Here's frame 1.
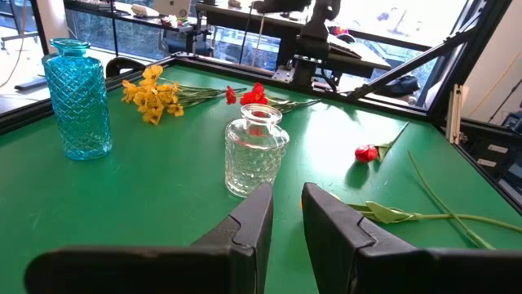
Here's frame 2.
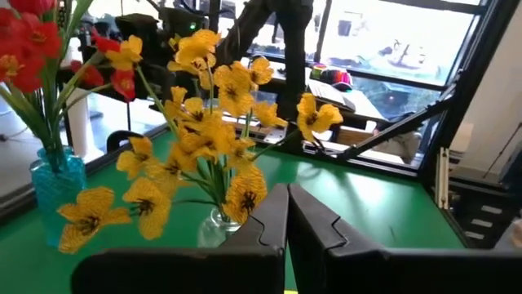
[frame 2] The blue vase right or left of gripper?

left

